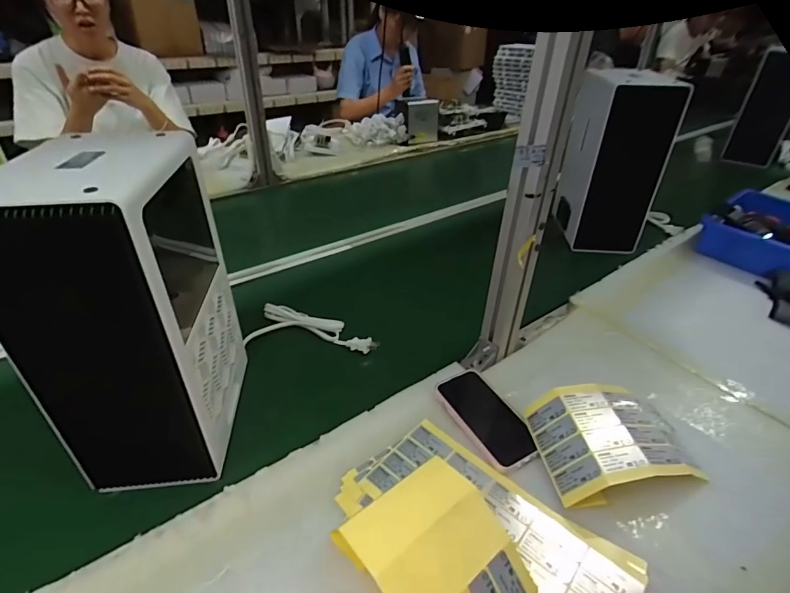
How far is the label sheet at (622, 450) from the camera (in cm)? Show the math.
Edge pixels: (524, 415), (704, 477)
Actual size ~ 22.9 cm
Size in pixels = sqrt((704 - 524)**2 + (477 - 415)**2) = 190 px
Focal length ~ 440 px
Distance from the camera = focal length * actual size / size in pixels = 440 * 22.9 / 190 = 53.0 cm
